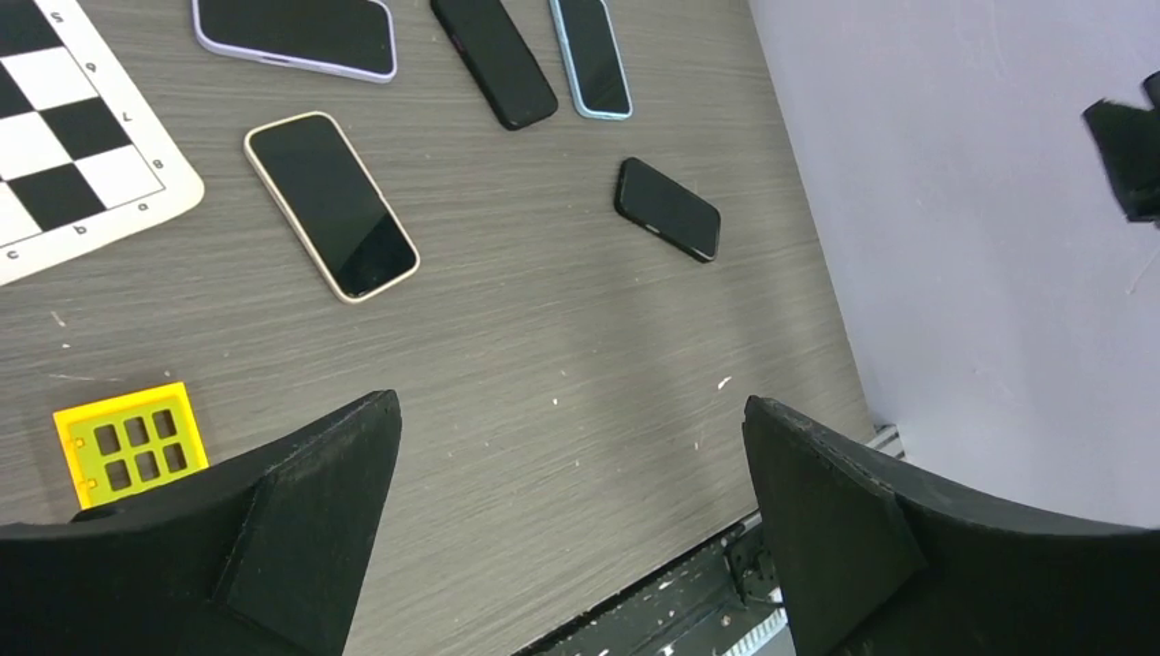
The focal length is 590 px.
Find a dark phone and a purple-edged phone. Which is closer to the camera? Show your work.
Dark phone: at (484, 37), depth ≈ 58.6 cm
Purple-edged phone: at (312, 34), depth ≈ 48.4 cm
Depths: 48.4 < 58.6
Closer: purple-edged phone
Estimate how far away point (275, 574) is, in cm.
8.8
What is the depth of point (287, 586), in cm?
9.2
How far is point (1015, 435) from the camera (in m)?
0.76
